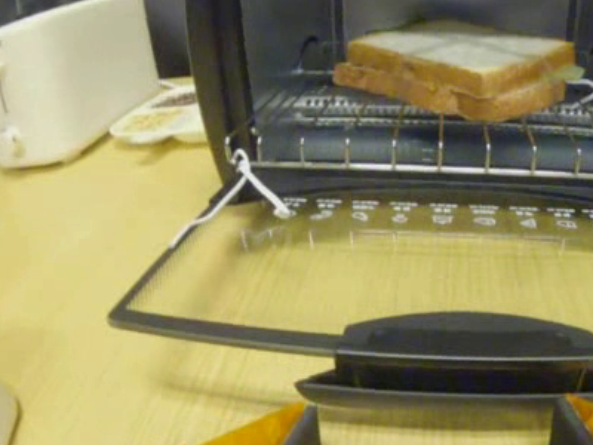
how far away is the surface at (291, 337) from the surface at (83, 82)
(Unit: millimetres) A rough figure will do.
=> 410
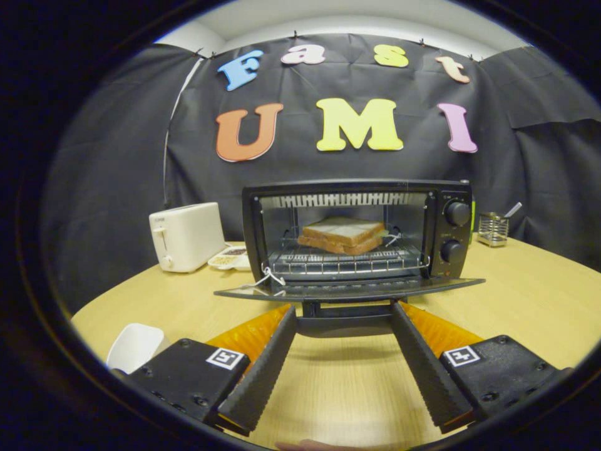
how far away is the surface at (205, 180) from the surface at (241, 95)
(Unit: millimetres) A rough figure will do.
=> 499
